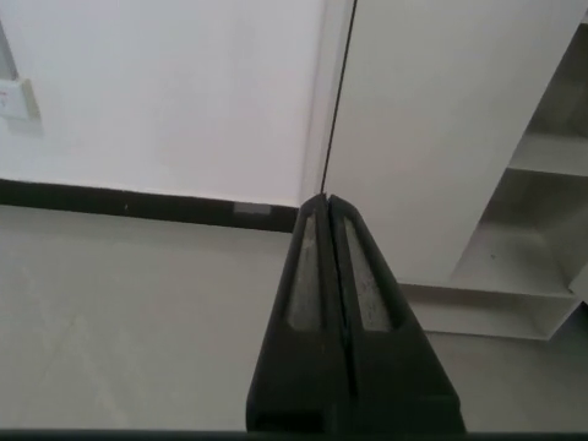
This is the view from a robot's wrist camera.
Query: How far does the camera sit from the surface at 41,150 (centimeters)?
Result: 69.3 centimetres
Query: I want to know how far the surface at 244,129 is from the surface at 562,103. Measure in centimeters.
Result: 52.0 centimetres
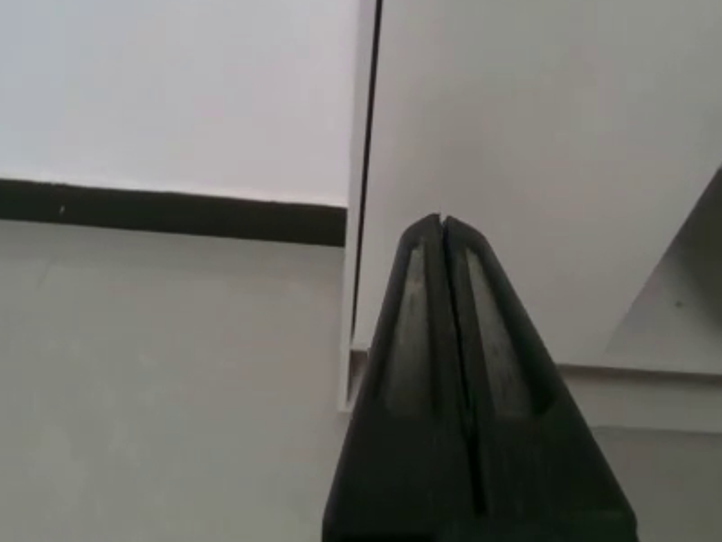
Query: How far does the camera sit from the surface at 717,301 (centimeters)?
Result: 52.4 centimetres
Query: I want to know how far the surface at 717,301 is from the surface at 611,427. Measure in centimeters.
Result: 16.2 centimetres
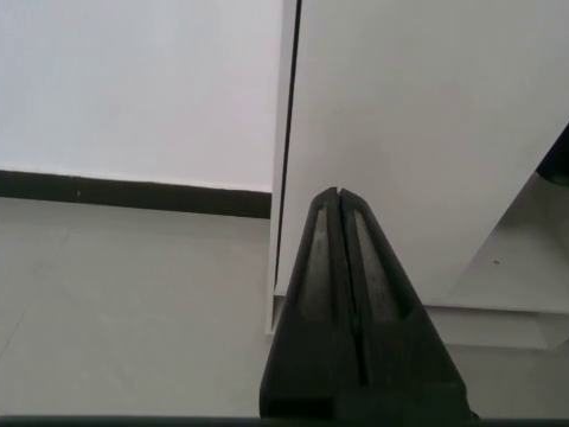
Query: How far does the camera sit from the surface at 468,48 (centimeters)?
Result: 24.0 centimetres
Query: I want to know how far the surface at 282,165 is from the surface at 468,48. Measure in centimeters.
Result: 15.5 centimetres
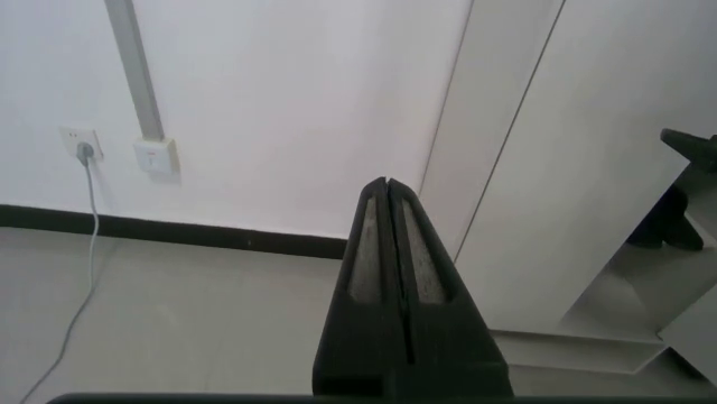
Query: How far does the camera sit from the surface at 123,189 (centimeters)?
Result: 68.6 centimetres
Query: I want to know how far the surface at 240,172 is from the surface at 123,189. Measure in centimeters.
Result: 23.2 centimetres
